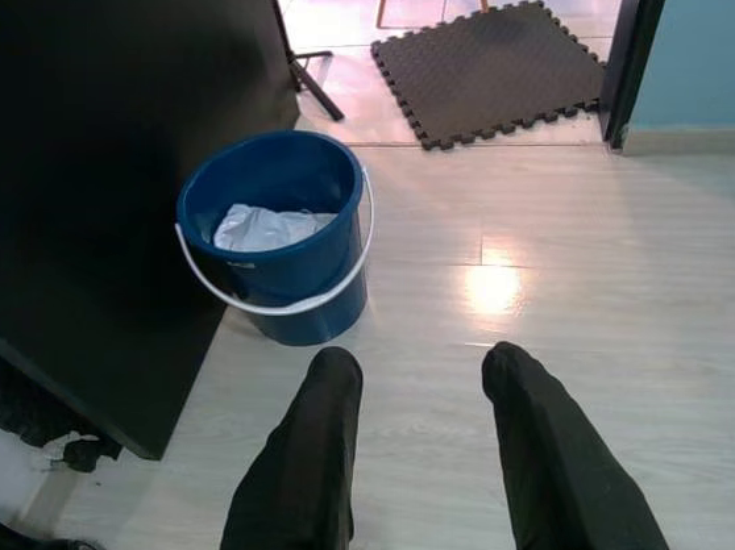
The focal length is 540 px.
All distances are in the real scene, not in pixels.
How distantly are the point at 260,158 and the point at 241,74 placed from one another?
0.228 m

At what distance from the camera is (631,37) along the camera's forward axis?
95.4 cm

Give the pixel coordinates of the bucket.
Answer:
(279, 241)

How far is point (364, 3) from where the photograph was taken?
1655mm

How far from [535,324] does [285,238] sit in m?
0.429

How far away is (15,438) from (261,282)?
377mm

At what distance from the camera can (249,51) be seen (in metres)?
1.031

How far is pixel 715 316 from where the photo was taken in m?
0.843

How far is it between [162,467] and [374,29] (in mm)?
1273

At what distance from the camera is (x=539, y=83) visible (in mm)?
1263

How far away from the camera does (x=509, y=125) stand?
118.5cm

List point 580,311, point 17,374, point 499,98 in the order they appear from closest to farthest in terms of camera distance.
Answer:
point 17,374 < point 580,311 < point 499,98

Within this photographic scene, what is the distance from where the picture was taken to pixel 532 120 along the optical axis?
3.901 feet

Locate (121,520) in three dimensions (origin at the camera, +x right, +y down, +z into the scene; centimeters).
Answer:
(-34.7, 34.8, 76.9)

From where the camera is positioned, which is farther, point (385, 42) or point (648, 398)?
point (385, 42)

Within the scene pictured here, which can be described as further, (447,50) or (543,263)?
(447,50)

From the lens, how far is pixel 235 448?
0.819 meters

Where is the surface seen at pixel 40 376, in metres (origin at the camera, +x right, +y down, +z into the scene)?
(-0.363, 0.113, 0.609)
